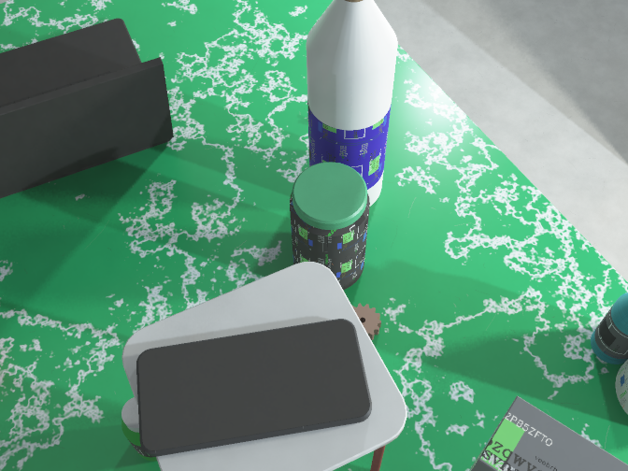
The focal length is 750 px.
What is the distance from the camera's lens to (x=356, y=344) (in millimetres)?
527

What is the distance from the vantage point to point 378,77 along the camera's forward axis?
2.335 feet

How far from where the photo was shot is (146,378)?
0.515m

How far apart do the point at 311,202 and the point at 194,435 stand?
299 millimetres

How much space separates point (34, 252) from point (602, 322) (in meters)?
0.636

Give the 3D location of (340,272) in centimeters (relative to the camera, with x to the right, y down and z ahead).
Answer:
(2.8, 3.9, 79.9)

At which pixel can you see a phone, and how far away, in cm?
(250,387), 51.1 cm

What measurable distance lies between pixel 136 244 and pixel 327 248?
0.836 feet

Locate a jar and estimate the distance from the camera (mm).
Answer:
[331,220], 720 mm

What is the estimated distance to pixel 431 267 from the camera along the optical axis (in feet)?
2.814

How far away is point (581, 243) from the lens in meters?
0.872

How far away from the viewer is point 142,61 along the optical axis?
1.034 meters

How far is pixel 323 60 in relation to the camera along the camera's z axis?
702 millimetres

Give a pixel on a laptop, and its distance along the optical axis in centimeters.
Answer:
[21, 129], 75.8 centimeters

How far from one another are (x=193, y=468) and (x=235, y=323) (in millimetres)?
106

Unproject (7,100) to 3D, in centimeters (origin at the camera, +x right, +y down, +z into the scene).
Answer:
(-40.5, -17.8, 98.3)

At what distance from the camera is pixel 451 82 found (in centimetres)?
197.5
